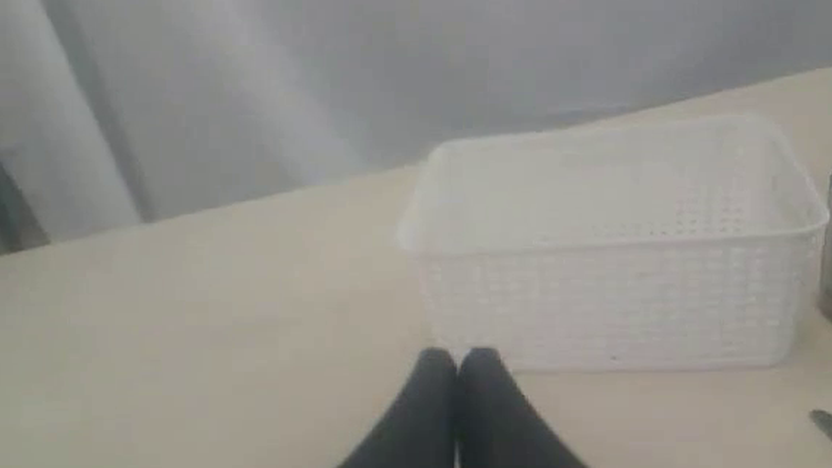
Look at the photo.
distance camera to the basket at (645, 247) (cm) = 34.7
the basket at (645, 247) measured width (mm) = 193
